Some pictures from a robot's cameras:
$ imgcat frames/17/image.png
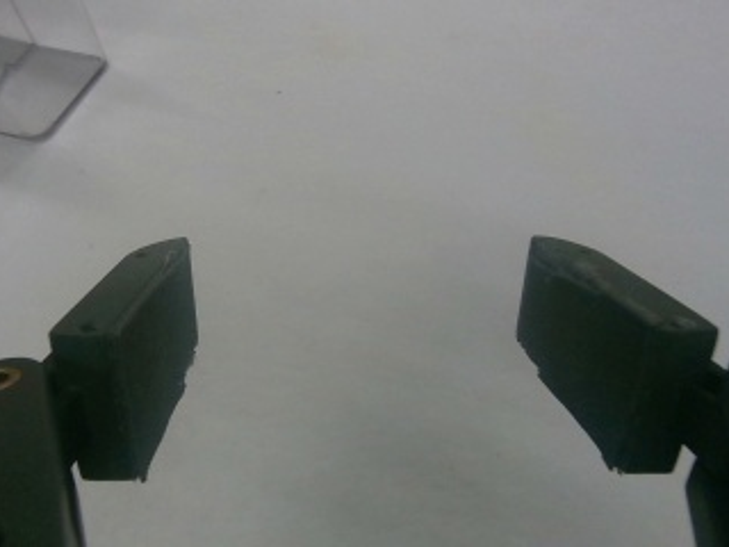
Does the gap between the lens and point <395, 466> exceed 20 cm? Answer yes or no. No
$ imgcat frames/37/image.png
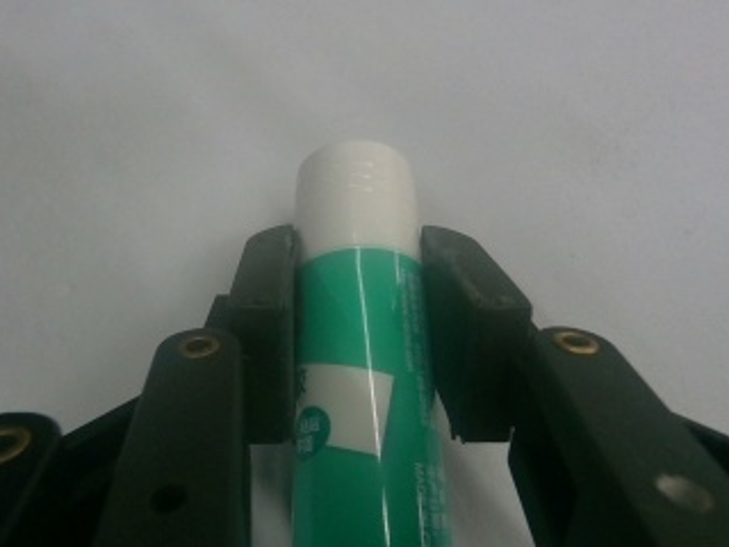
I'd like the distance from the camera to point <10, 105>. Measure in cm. 13.1
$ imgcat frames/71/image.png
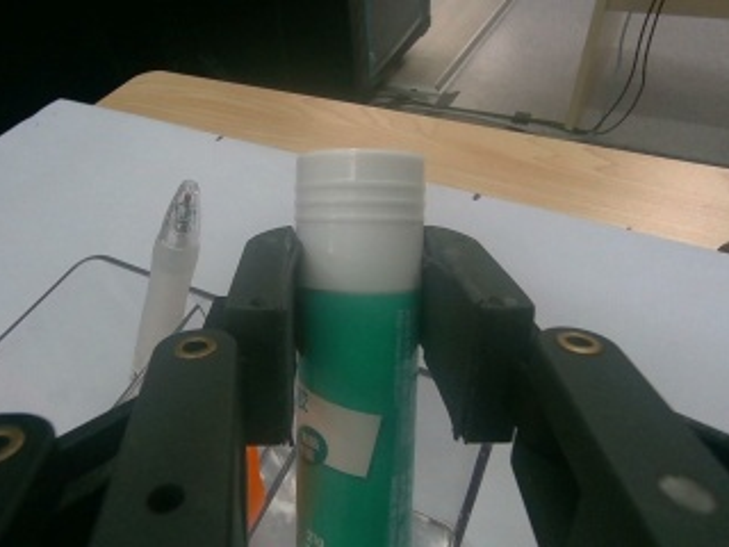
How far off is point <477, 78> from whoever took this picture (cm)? 177.5
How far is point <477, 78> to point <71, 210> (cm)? 169.1
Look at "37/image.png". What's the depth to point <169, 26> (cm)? 15.2
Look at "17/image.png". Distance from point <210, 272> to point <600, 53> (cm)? 21.0
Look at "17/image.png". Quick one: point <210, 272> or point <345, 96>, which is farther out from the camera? point <345, 96>
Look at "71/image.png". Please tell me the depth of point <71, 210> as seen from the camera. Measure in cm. 32.9
